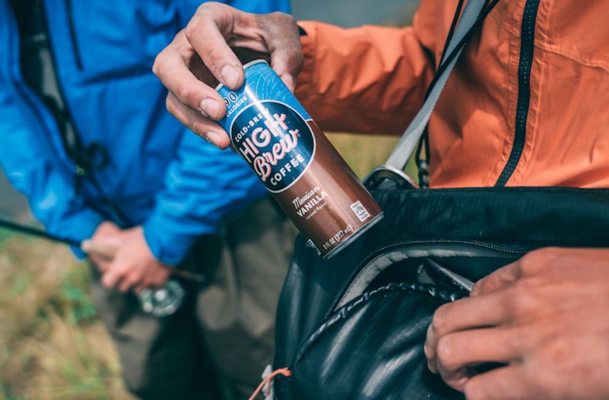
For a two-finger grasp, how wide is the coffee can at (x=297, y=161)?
5.1 cm
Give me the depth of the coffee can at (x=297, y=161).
48.8 cm
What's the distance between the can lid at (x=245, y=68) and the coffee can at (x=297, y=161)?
7.6 cm
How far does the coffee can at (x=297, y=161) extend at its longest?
13.6 cm
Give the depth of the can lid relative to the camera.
50.5 cm
